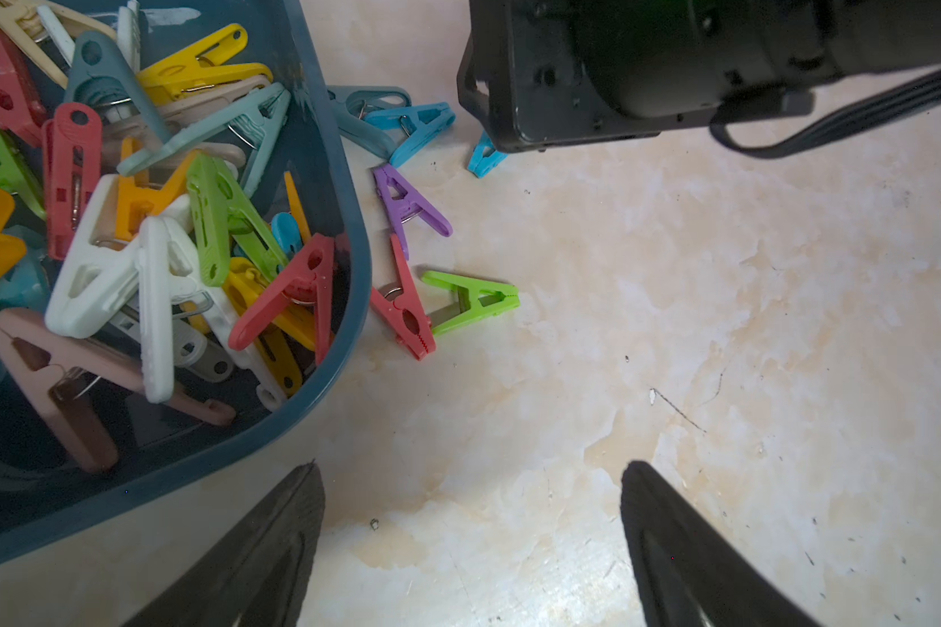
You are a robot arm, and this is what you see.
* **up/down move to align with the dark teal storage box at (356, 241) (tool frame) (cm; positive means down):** -4
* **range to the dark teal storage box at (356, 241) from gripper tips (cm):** 7
